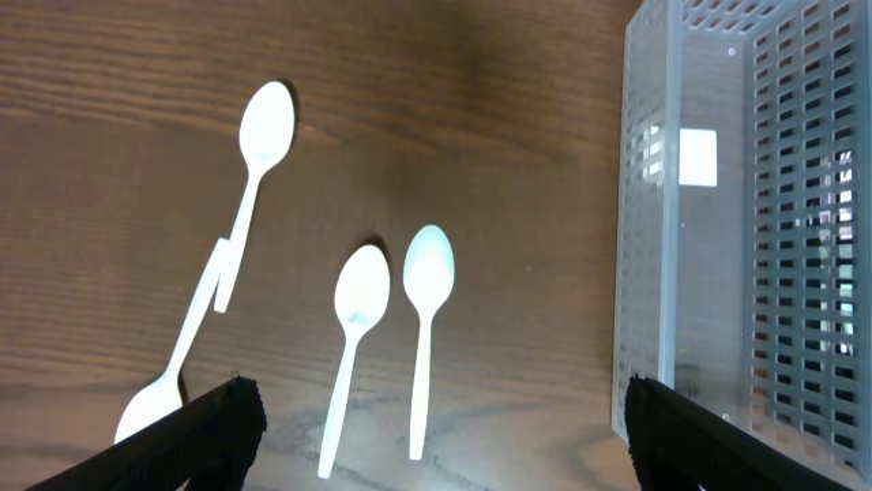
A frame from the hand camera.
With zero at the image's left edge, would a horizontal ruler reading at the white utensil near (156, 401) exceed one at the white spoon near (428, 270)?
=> no
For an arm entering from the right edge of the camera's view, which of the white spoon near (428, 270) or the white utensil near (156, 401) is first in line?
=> the white spoon
